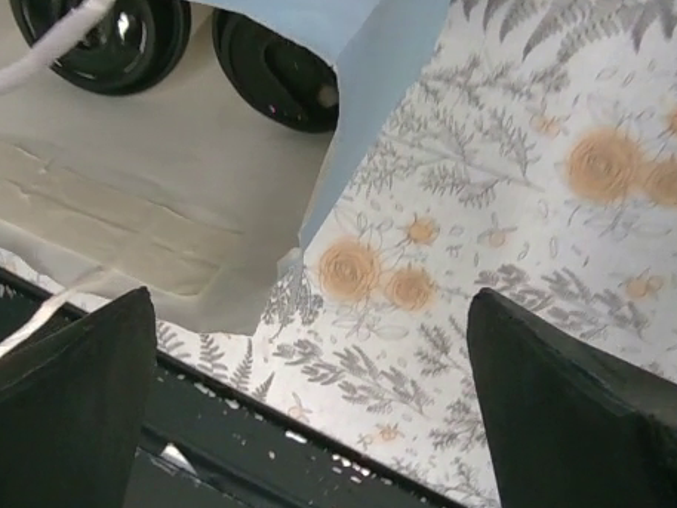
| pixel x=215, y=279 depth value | 249mm |
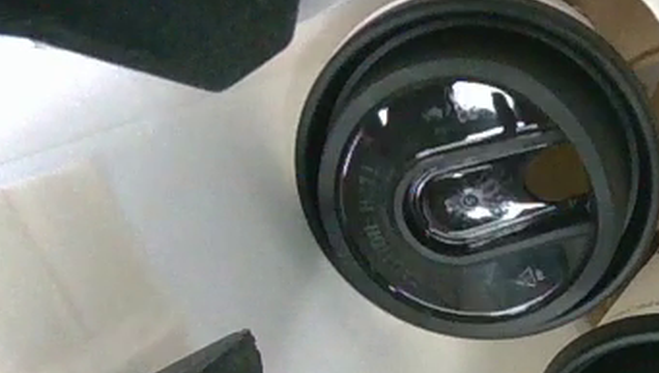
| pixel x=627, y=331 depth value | 201mm |
